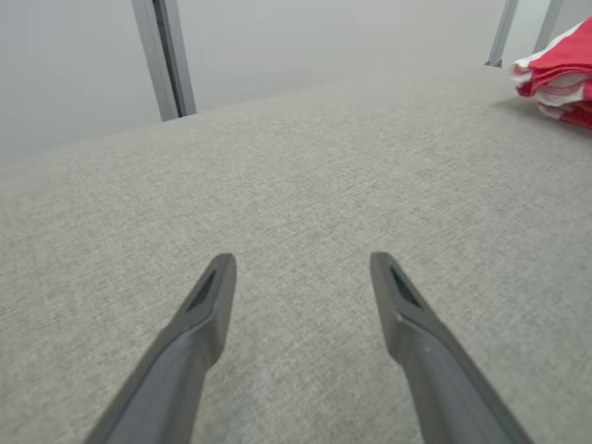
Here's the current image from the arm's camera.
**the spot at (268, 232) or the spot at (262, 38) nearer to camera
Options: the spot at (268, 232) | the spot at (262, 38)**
the spot at (268, 232)

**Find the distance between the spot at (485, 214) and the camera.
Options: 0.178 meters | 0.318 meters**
0.178 meters

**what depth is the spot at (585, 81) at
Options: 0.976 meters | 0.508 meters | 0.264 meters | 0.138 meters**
0.264 meters

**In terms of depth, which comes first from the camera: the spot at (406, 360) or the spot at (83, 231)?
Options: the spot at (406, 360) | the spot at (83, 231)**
the spot at (406, 360)

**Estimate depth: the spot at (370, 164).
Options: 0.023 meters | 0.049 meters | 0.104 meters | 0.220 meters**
0.220 meters

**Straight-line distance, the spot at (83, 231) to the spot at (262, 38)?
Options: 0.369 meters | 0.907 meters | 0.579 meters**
0.579 meters

